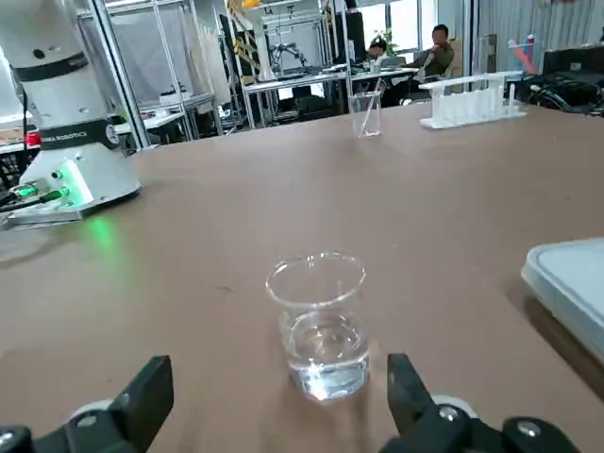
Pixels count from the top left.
### What's the distance to the balance at (571, 284) from the camera position? Reply in plain English.
That's 0.225 meters.

### Lateral shift needed to align the end effector with the balance at (571, 284)? Reply in plain English.
0.175 meters to the right, approximately.

### To have my jaws aim straight at the balance at (571, 284), which way in my camera view: up or down? Reply in plain English.
Move the hand up.

